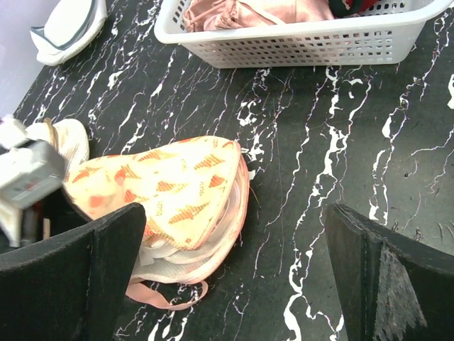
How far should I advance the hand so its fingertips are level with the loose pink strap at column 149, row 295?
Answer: Something like 4.4 centimeters.
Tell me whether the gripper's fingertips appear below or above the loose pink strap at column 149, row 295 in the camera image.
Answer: In the camera image, the gripper's fingertips are above the loose pink strap at column 149, row 295.
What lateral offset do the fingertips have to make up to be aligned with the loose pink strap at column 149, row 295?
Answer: For the loose pink strap at column 149, row 295: 11.4 centimeters left.
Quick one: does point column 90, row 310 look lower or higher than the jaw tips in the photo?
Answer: Point column 90, row 310 is lower in the photo.
